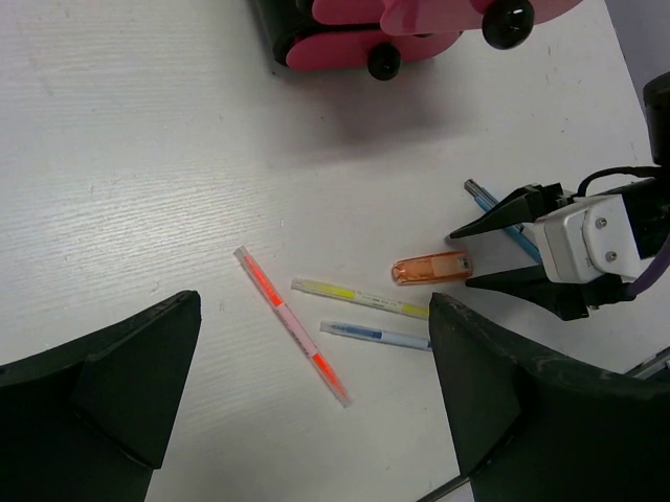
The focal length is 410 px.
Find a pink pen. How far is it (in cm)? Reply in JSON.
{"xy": [293, 325], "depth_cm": 31.8}
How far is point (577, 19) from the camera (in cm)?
56.0
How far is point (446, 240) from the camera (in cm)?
40.2
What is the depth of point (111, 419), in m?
0.090
